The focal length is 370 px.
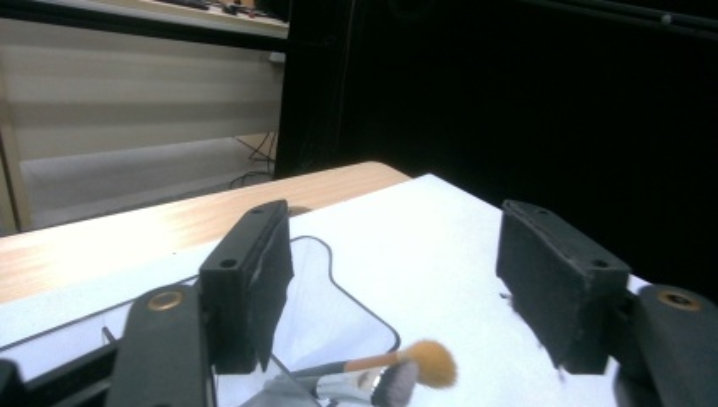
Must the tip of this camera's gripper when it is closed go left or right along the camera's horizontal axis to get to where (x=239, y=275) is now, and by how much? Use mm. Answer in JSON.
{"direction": "left", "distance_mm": 32}

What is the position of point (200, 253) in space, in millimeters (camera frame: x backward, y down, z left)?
(-287, 39, 124)

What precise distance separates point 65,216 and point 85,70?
0.513m

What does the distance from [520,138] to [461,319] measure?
933mm

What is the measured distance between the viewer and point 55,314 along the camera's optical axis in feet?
0.688

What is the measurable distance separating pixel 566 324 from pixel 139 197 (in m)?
1.698

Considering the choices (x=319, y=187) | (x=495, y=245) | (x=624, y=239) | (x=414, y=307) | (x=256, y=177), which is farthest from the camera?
(x=256, y=177)

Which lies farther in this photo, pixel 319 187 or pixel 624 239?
pixel 624 239

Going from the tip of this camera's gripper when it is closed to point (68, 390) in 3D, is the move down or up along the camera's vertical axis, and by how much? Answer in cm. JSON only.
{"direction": "down", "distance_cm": 2.2}

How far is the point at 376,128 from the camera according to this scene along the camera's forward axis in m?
1.448

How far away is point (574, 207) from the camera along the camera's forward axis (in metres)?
1.030

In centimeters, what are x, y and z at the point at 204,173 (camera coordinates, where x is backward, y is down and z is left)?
(-177.7, -14.4, 75.3)

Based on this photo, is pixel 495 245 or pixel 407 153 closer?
pixel 495 245

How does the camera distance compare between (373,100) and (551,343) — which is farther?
(373,100)

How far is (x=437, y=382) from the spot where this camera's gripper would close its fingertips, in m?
0.046

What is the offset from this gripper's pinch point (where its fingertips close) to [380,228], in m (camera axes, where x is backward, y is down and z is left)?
(-0.281, 0.019, -0.013)

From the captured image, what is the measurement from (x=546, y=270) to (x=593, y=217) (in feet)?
3.627

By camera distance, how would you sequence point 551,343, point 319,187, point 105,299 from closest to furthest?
point 551,343
point 105,299
point 319,187

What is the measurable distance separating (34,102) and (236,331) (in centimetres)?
140.2

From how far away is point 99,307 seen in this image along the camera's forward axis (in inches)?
8.68

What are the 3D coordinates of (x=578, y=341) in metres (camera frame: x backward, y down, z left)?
(-0.072, 0.027, -0.043)

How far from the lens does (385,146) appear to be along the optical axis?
1439 mm

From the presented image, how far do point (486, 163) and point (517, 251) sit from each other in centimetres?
115.2

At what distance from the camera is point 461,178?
1.244 m

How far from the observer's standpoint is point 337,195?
483mm

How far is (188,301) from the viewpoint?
6.6 cm

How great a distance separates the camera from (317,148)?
4.869ft
